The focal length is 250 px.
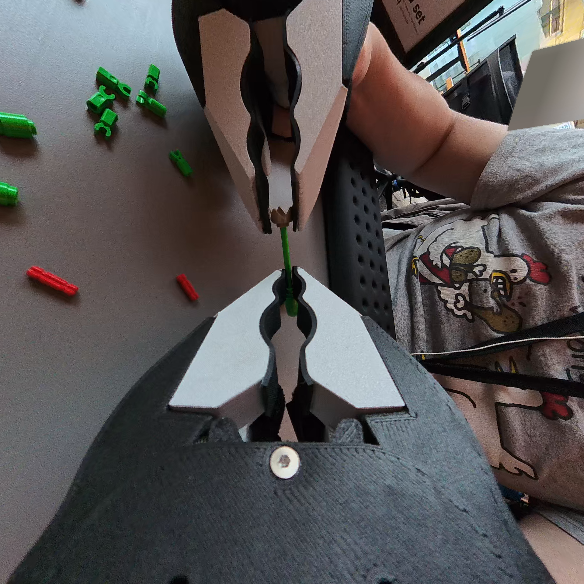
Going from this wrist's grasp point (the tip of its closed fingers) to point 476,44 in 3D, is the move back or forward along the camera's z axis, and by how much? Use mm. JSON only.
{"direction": "forward", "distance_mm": 3646}

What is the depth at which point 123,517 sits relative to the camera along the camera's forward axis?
4.3 centimetres

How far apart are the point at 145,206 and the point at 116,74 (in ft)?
0.23

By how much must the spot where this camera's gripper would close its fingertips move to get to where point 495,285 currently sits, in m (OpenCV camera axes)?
(0.221, 0.007, 0.113)

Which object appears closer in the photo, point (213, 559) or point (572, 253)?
point (213, 559)

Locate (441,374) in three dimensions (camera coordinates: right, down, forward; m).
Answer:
(0.171, 0.095, 0.281)

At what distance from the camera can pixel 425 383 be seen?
7.0cm

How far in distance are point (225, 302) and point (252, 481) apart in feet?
0.36

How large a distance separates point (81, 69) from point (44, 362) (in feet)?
0.44

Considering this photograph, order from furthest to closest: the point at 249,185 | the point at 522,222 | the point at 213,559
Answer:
the point at 522,222
the point at 249,185
the point at 213,559

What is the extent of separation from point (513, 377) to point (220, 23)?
35.4 centimetres

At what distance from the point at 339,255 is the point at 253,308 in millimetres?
147

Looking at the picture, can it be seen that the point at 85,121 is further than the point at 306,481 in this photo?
Yes

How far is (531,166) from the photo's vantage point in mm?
268

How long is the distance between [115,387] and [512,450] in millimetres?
358

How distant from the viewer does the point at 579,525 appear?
22.9cm

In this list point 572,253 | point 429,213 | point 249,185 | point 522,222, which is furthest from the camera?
point 429,213

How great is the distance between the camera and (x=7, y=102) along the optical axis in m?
0.10

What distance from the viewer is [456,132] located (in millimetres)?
309

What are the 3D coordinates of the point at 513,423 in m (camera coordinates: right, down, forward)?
(0.226, 0.134, 0.250)

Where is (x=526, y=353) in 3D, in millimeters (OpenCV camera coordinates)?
(240, 63, 250)

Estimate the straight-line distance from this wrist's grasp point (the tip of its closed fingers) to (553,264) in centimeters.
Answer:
27.2

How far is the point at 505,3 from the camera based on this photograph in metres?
3.72

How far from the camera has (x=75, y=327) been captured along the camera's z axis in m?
0.10

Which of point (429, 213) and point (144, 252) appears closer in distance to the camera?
point (144, 252)

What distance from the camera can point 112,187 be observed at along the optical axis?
118 mm

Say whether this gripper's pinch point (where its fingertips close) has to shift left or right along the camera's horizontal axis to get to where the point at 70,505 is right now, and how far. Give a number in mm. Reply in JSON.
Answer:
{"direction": "left", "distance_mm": 43}
